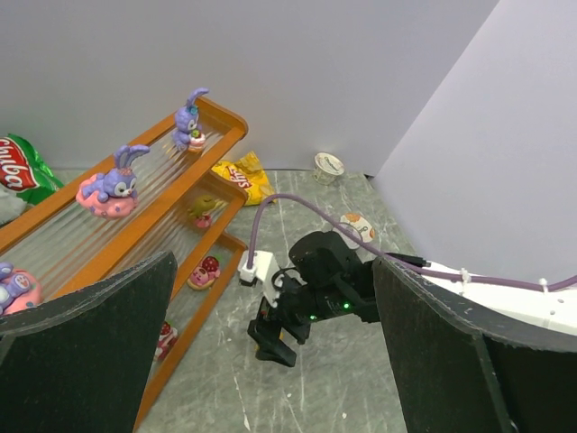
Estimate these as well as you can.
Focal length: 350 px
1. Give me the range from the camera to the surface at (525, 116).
About 774 mm
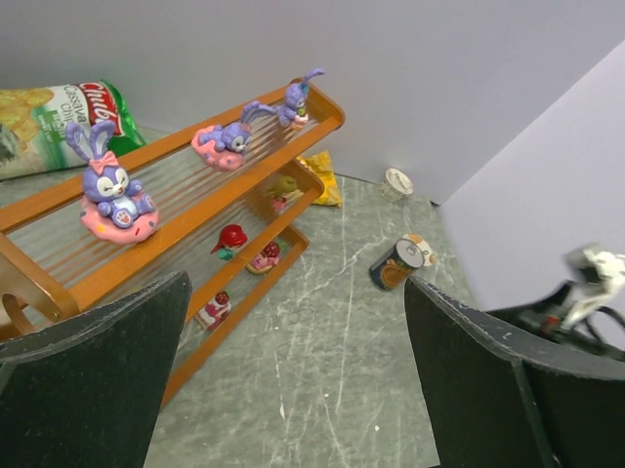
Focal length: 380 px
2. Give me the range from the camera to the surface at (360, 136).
About 959 mm
